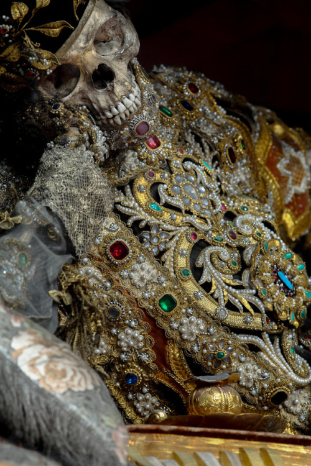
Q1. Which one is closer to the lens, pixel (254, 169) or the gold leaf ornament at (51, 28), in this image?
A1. gold leaf ornament at (51, 28)

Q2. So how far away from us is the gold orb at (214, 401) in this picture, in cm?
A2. 95.3

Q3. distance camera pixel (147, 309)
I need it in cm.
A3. 100.4

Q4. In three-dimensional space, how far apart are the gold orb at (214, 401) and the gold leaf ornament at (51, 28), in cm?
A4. 48.5

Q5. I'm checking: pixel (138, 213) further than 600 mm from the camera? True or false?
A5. true

